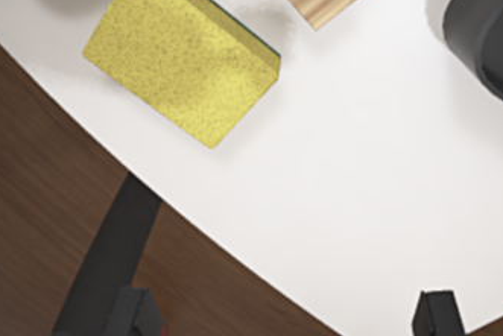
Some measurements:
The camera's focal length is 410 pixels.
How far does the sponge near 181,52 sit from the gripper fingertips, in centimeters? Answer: 16.9 centimeters
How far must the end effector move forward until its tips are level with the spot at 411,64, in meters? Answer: 0.189 meters
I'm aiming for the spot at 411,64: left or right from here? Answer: Right
